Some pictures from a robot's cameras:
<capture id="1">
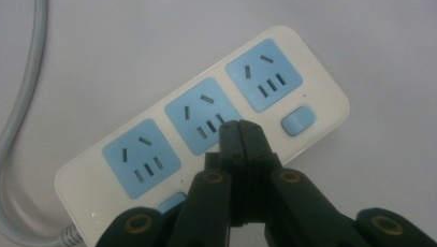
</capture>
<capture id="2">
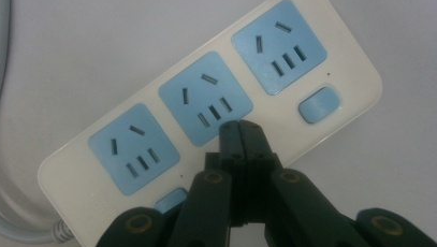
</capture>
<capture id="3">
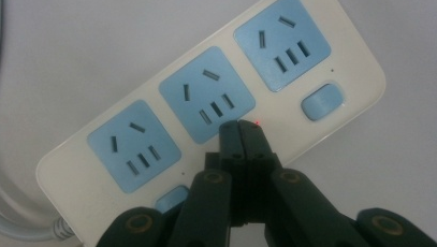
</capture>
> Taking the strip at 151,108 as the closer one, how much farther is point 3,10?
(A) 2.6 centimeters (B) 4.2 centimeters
A
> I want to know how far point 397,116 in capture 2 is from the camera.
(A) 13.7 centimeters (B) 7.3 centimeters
A
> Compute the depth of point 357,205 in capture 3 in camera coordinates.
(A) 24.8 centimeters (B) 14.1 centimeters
B
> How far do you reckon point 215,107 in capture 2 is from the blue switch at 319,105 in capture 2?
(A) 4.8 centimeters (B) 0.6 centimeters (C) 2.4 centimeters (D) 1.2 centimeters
A
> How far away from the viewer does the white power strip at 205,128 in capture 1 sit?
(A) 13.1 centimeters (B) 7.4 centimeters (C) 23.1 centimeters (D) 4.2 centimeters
A
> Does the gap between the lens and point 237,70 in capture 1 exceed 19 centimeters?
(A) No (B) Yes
A
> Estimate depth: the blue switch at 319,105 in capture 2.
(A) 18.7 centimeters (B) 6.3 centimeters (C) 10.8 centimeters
C
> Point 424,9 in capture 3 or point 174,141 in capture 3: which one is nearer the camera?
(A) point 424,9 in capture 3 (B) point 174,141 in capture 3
B
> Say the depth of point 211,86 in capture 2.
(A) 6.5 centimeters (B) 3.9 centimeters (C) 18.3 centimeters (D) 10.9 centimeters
D
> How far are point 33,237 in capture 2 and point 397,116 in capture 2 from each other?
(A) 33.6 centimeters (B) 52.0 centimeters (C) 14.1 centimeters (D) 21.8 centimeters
D
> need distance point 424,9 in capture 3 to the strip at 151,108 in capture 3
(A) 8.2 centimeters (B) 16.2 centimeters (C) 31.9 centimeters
B
